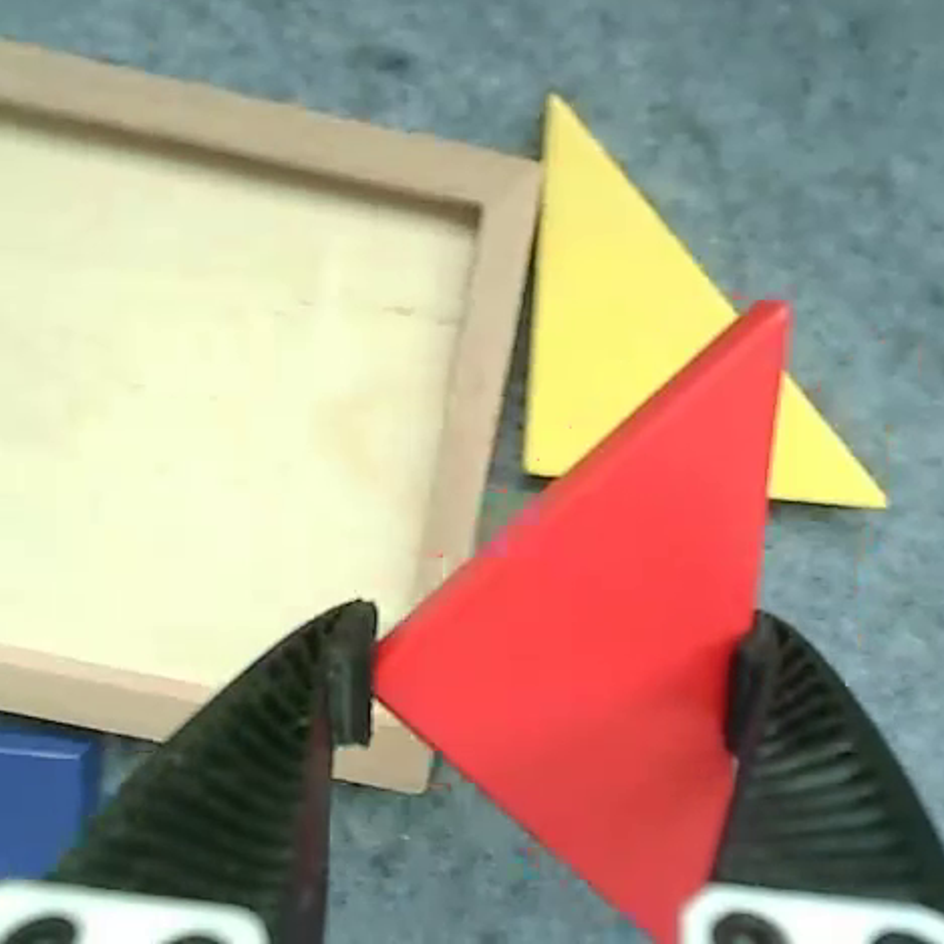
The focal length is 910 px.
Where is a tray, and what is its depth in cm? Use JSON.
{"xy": [496, 363], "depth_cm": 16.7}
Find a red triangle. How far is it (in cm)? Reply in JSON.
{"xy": [616, 645], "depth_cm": 11.7}
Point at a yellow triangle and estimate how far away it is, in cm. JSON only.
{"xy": [606, 341], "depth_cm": 16.7}
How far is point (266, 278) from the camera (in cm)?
17.1
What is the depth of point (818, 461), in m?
0.170
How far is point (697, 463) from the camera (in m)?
0.111
